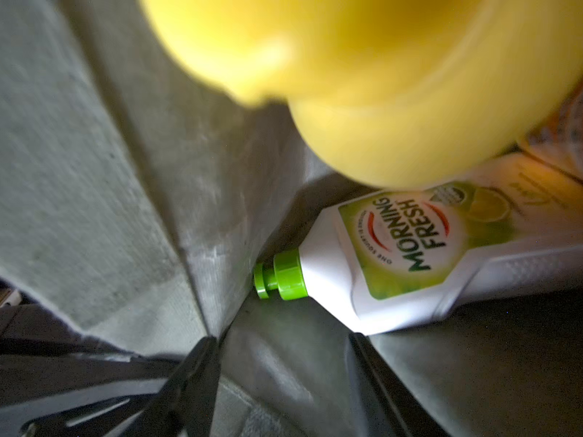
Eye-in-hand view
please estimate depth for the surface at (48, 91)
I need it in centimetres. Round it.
I'd say 4 cm.
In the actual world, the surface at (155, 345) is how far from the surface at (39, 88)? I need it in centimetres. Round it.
It comes to 10 cm.
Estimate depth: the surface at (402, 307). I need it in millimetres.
Roughly 106 mm.
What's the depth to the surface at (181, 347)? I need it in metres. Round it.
Estimated at 0.11 m.
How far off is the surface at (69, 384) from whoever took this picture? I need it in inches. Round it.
About 4 in.
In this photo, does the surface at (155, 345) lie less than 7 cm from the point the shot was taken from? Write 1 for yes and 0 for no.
0
